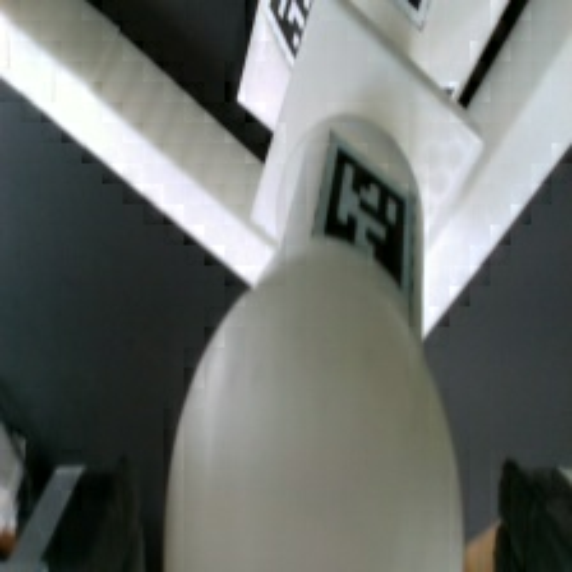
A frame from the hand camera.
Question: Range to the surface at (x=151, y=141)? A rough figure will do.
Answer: Around 18 centimetres.

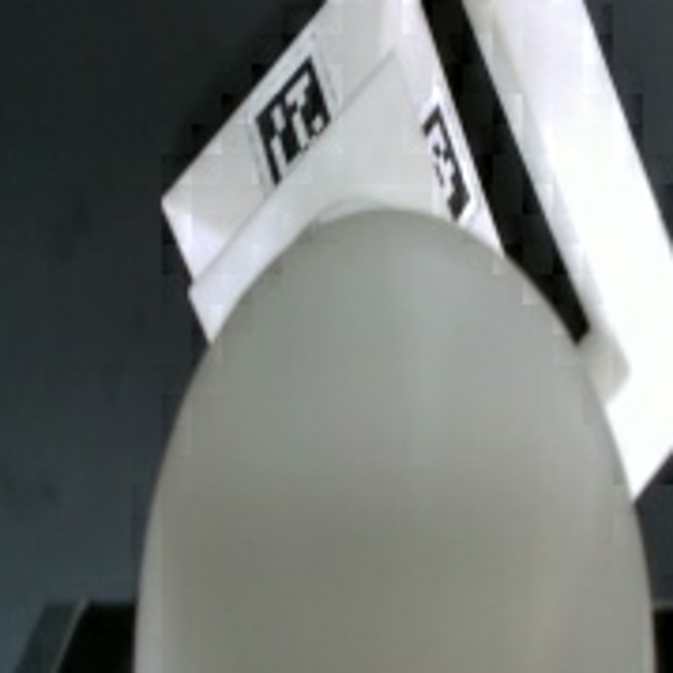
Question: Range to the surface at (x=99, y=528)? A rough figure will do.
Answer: Around 21 centimetres.

